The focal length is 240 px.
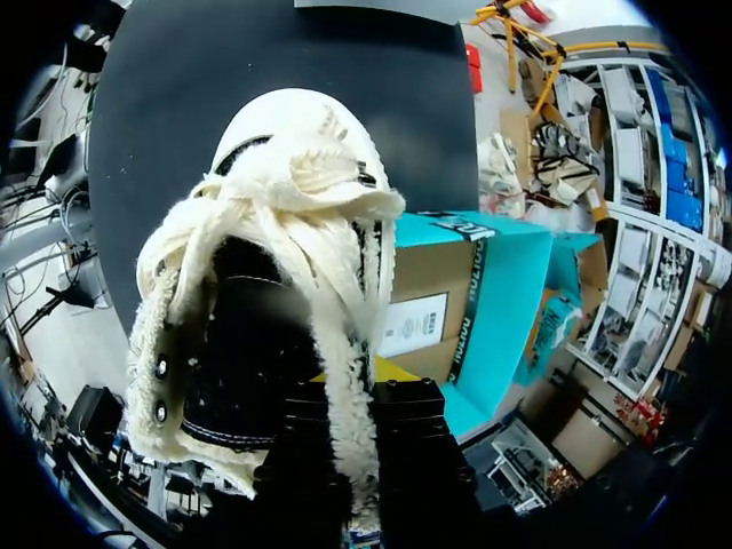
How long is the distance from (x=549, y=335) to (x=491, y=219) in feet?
3.867

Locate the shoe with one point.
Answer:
[287, 207]

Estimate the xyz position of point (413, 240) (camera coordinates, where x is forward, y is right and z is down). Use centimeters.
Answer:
(19.8, 3.8, -2.6)

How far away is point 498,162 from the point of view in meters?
1.184

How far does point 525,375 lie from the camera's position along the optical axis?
1299 mm

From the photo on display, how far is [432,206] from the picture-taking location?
365 mm

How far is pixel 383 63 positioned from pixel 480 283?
40.7 centimetres

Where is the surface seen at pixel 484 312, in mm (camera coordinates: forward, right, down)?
(405, 216, 76)

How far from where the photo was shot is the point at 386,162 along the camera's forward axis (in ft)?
1.053

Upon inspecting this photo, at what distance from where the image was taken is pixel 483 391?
1.366 feet

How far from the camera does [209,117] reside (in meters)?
0.223

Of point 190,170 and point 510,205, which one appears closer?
point 190,170

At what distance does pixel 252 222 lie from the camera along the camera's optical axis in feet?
0.235

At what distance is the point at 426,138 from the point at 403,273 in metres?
0.220

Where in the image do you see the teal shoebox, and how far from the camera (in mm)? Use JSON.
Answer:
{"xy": [502, 285], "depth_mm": 361}

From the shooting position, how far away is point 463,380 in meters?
0.470

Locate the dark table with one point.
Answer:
(287, 57)

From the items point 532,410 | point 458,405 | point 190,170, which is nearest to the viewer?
point 190,170

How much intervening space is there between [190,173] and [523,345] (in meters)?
0.564

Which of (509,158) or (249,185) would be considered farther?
(509,158)
